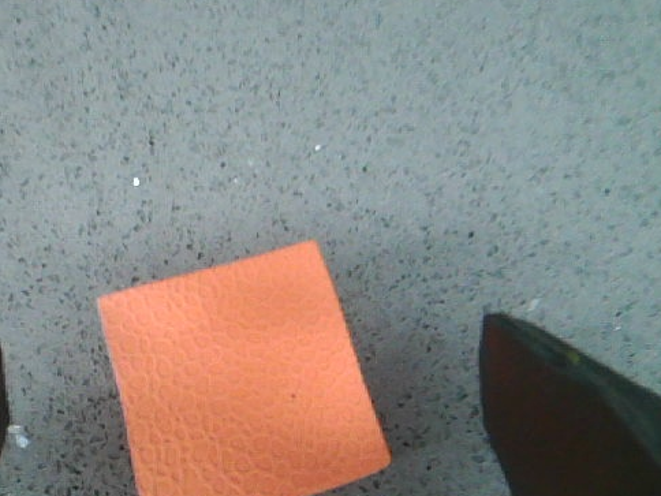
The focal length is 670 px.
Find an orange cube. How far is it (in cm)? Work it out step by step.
Position in the image: (249, 413)
Opposite edges: (127, 423), (352, 348)
Apparent size = sqrt((352 - 127)**2 + (423 - 348)**2) = 237 px
Physical size ~ 5.7 cm
Depth = focal length * physical size / apparent size = 670 * 5.7 / 237 = 16.1 cm
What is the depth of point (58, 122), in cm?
26.1
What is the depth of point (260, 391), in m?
0.160
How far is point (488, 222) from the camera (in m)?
0.250
